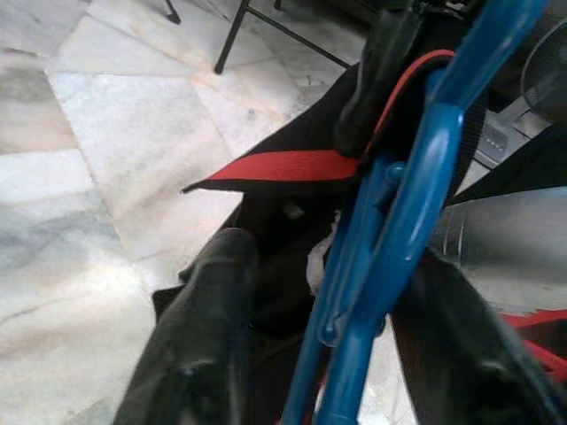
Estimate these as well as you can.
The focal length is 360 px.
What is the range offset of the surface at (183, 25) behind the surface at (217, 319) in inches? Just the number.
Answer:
39.4
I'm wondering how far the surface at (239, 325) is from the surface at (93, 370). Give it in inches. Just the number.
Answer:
28.2
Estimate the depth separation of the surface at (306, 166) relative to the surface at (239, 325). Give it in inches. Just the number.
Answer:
3.3
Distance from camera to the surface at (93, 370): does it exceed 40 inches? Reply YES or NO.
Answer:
NO
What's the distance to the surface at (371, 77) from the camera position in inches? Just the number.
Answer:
4.8
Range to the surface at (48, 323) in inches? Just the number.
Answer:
25.7
